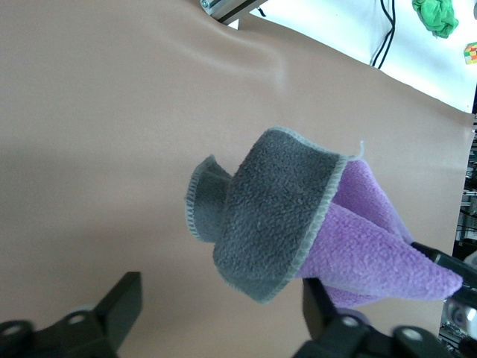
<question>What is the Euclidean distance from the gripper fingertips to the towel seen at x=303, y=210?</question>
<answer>7.4 cm</answer>
